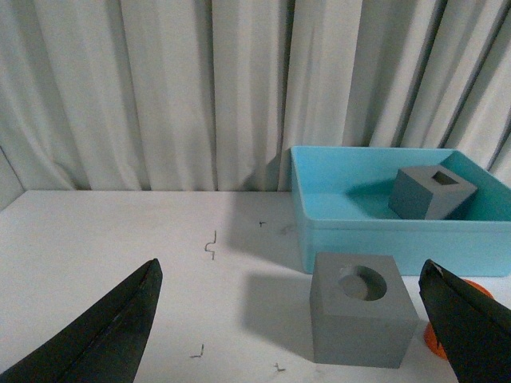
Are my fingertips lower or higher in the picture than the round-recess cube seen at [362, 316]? In the picture, the fingertips appear higher than the round-recess cube seen at [362, 316].
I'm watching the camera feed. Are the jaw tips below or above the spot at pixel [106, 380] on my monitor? In the picture, the jaw tips are above the spot at pixel [106, 380].
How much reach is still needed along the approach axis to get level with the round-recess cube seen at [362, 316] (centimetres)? 12 cm from the fingertips.
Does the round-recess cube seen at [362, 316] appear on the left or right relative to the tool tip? Easy: right.
